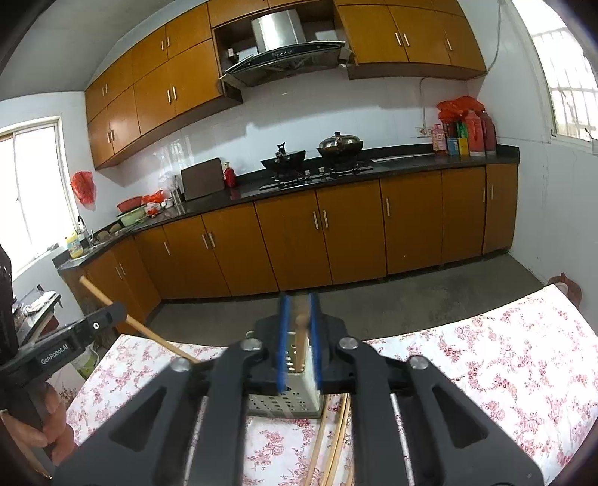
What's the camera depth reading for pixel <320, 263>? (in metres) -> approximately 1.49m
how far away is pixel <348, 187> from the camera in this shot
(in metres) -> approximately 1.27m
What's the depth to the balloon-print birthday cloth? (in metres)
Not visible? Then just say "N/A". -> N/A
